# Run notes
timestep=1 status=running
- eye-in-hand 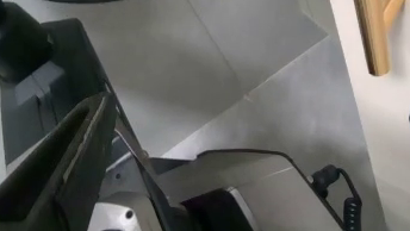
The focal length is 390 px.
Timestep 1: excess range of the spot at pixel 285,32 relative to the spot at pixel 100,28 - 0.146 m
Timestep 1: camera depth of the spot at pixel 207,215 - 0.595 m
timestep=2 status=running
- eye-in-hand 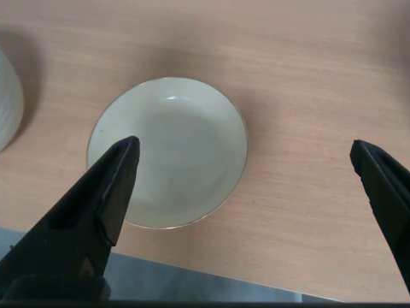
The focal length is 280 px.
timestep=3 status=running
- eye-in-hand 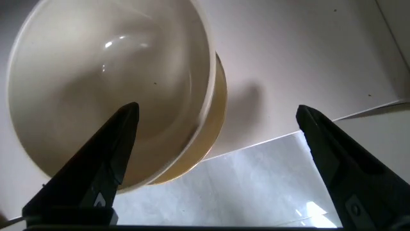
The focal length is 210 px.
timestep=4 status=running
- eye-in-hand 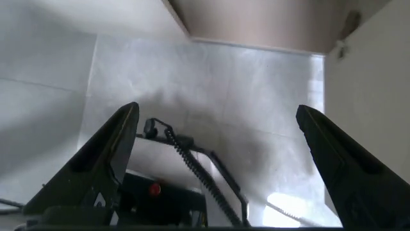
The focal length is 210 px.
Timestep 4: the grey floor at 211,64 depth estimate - 0.736 m
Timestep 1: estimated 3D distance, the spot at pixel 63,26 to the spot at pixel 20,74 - 0.093 m
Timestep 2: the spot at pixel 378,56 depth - 0.304 m
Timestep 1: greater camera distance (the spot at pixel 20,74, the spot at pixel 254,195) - The spot at pixel 254,195
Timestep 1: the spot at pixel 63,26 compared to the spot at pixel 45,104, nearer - The spot at pixel 45,104
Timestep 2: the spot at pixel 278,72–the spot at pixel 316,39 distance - 0.064 m
